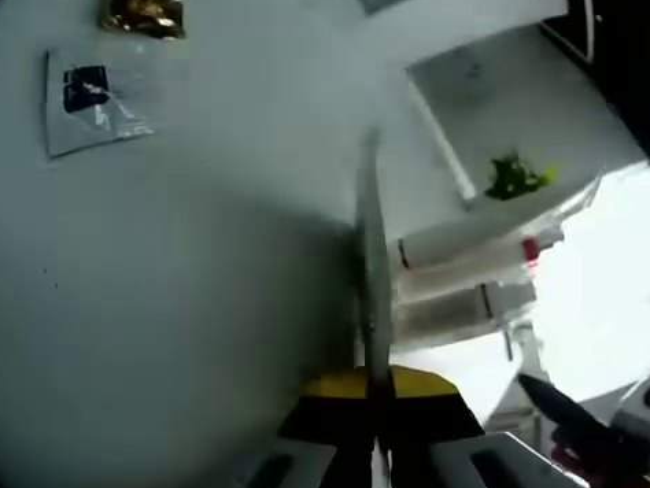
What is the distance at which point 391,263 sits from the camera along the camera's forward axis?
20.9cm

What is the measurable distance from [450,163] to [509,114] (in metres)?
1.985

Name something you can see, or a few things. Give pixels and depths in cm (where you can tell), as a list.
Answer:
- white sachet (96, 102)
- gold sachet (144, 6)
- white table (178, 248): 10.9 cm

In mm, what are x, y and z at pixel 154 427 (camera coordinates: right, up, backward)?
(-62, -62, -73)

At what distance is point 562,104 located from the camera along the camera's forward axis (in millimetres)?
1815

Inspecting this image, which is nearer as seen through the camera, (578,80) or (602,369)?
(602,369)

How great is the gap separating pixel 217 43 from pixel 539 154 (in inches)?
107.09

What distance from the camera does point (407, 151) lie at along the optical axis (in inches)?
18.60

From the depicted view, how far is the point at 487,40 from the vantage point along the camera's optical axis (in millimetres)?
2286

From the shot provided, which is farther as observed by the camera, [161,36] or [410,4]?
[410,4]

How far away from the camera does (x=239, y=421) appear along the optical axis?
10.0 centimetres

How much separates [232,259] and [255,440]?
8.1cm

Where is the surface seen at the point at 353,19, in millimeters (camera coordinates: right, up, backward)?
(43, 532, -540)

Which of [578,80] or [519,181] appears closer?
[519,181]

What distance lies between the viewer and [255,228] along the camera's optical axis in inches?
5.74

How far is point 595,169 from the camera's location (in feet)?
5.243

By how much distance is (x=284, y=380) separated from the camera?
0.127 metres

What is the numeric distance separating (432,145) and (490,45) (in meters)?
2.871
